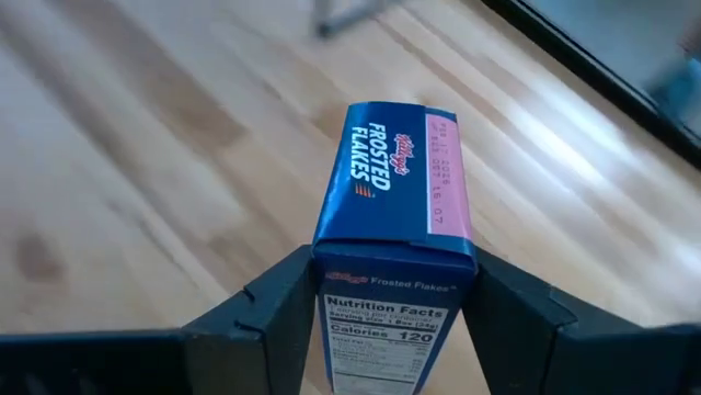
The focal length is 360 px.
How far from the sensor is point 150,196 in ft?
0.79

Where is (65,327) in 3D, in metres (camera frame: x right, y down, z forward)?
(-0.166, 0.074, 0.200)

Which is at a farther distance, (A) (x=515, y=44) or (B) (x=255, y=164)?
(A) (x=515, y=44)

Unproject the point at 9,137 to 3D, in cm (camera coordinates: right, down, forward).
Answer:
(-23.5, -4.0, 23.8)

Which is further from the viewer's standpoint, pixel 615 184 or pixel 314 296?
pixel 615 184

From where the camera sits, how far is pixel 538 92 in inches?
14.40

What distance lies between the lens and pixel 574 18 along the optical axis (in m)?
0.42

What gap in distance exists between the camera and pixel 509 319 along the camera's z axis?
0.242ft

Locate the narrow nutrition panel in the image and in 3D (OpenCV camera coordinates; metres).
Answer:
[377, 318], at (0.006, 0.037, 0.108)

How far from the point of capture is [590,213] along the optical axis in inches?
12.34

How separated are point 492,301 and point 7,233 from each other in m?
0.28

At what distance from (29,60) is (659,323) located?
0.53m

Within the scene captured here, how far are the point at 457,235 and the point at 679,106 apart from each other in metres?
0.42

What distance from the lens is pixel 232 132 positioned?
27.5 centimetres

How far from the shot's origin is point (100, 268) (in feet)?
0.71

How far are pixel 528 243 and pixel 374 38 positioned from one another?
237 millimetres

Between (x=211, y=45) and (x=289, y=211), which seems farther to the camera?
(x=211, y=45)

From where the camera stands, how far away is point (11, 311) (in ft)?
0.65
